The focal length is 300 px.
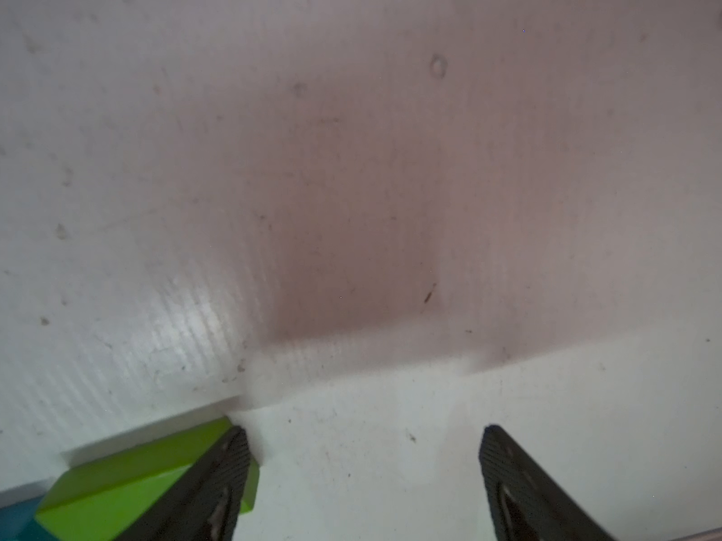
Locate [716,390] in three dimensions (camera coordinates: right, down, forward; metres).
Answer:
(0.159, 0.050, 0.130)

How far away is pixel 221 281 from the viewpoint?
0.090m

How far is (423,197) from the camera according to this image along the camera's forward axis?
0.282 ft

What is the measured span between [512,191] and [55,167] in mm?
118

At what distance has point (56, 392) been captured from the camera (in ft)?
0.323

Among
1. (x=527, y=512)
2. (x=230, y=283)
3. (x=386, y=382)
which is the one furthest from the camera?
(x=386, y=382)

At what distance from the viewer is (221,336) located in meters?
0.097

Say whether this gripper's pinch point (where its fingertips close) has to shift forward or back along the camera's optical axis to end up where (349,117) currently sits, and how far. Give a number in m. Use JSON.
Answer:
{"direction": "back", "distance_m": 0.019}

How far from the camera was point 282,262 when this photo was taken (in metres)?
0.089

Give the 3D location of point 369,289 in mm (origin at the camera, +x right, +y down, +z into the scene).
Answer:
(3, 6, 96)

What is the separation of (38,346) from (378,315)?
101 millimetres

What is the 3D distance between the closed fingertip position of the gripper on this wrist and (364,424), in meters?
0.023

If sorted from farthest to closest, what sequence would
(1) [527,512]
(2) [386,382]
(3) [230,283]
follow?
(2) [386,382] → (3) [230,283] → (1) [527,512]

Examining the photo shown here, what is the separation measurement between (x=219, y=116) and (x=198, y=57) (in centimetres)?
1.1

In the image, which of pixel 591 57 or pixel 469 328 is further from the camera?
pixel 469 328

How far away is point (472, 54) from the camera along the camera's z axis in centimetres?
7.4

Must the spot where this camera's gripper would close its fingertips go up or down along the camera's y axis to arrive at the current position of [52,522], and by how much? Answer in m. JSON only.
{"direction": "down", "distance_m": 0.026}

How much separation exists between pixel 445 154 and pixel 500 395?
90mm

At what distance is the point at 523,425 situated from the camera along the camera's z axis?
126 millimetres

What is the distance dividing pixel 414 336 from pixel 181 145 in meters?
0.085

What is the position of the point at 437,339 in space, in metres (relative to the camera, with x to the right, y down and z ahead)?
(0.027, 0.023, 0.105)

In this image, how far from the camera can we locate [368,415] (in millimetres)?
116

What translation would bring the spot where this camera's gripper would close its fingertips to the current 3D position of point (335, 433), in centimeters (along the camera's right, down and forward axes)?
(-1.4, 0.9, 2.3)

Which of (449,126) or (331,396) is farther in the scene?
(331,396)

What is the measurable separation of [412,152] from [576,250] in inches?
2.52

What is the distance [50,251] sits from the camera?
8.2 cm
